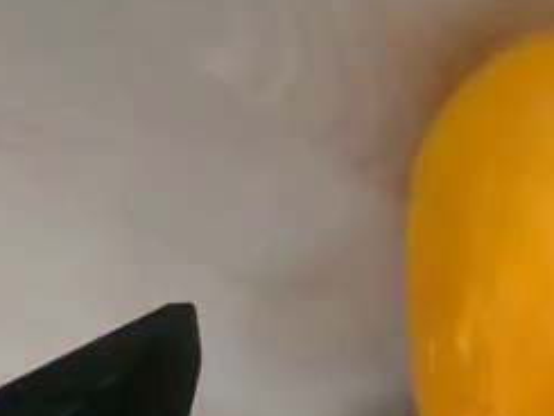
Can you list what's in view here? A rounded object, a gripper finger, a pale surface
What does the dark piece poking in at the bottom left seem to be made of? Black plastic or rubber
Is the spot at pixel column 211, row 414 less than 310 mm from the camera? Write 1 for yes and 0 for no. 1
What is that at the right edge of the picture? Something smooth, rounded and yellow-orange
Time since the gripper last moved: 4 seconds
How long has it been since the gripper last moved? It has been 4 seconds since the gripper last moved.
